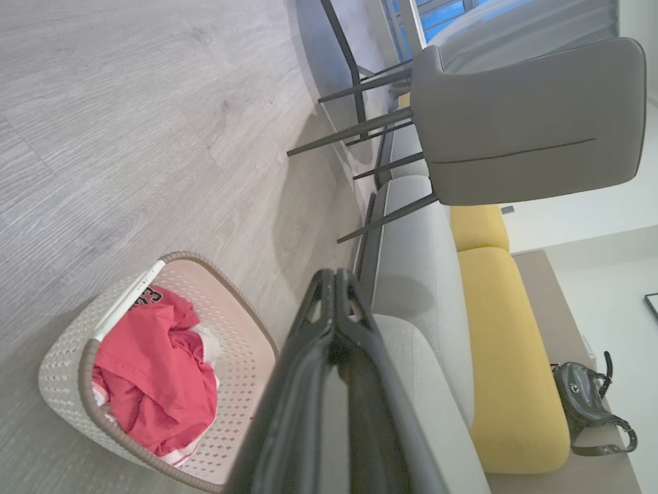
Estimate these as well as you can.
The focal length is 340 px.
camera depth of point (x=561, y=243) (m) ... 2.17
point (x=655, y=255) distance to camera (m) ... 2.03
point (x=232, y=305) observed depth (m) ... 0.54
distance camera to point (x=108, y=444) (m) ... 0.38
point (x=354, y=331) camera range (m) ... 0.09
point (x=208, y=172) depth from viewpoint (m) ... 0.73
point (x=173, y=226) distance to camera (m) ... 0.62
